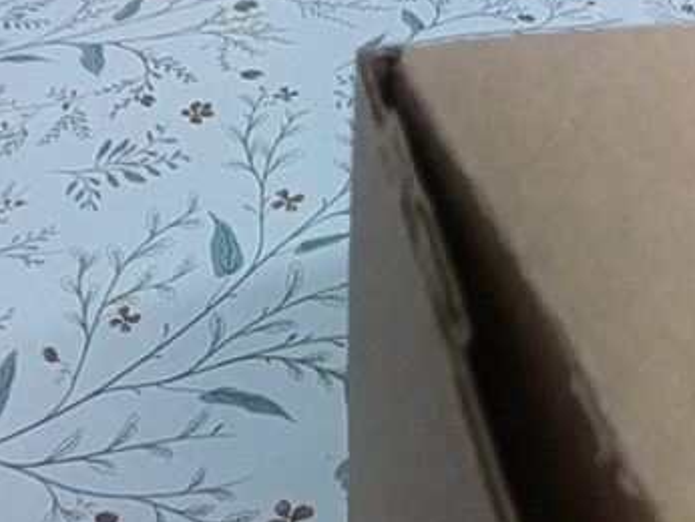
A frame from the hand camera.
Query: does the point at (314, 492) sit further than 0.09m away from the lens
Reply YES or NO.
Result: YES.
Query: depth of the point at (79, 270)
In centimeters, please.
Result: 27.5cm.
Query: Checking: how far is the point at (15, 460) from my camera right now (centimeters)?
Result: 22.2cm.
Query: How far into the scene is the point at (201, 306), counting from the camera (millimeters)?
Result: 264mm.
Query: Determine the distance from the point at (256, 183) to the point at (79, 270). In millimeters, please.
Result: 87mm.
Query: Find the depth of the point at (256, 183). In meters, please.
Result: 0.305m.
